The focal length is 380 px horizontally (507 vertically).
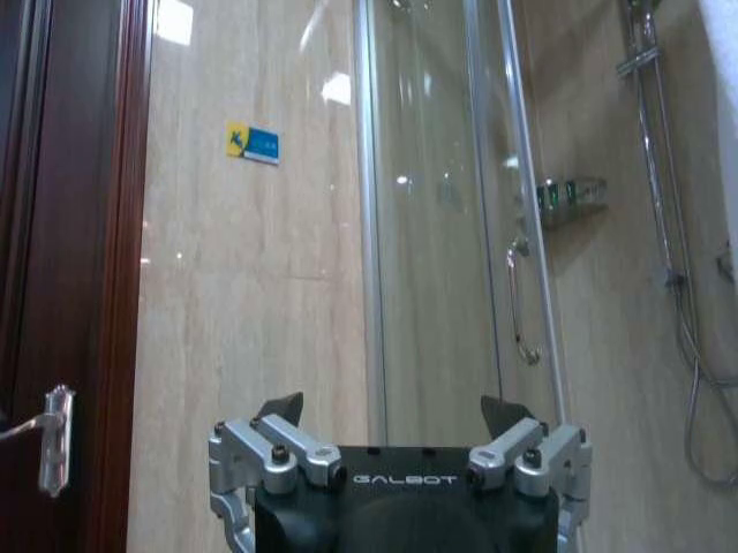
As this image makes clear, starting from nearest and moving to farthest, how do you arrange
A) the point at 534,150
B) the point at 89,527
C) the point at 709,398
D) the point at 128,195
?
the point at 89,527 < the point at 128,195 < the point at 709,398 < the point at 534,150

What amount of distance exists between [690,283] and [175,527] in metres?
1.362

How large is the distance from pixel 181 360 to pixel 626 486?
1278mm

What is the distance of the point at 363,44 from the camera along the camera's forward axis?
1.064 m

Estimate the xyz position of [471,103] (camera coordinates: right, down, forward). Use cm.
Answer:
(18.4, -25.0, 71.4)

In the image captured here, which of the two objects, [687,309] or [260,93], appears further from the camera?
[687,309]

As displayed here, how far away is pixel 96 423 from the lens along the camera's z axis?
63.5 cm

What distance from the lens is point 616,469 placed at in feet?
3.847

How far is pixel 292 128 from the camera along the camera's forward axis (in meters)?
0.927

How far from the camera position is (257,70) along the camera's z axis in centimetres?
90.4

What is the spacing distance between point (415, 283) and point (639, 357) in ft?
2.650

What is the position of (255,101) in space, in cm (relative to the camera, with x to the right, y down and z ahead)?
(-28.2, -31.4, 88.8)

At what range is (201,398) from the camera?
73.0 cm

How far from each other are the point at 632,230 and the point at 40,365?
1.552 meters

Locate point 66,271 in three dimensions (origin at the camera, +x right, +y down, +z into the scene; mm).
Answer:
(-602, -10, 727)

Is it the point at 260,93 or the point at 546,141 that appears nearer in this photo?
the point at 260,93

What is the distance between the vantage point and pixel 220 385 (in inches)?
29.56

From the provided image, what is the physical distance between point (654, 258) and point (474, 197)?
0.810m

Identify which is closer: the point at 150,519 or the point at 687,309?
the point at 150,519

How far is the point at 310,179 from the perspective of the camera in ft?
3.051

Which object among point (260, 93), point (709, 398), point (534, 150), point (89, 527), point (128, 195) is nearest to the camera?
point (89, 527)

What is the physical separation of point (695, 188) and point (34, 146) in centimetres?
162.9

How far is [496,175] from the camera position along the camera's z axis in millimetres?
668
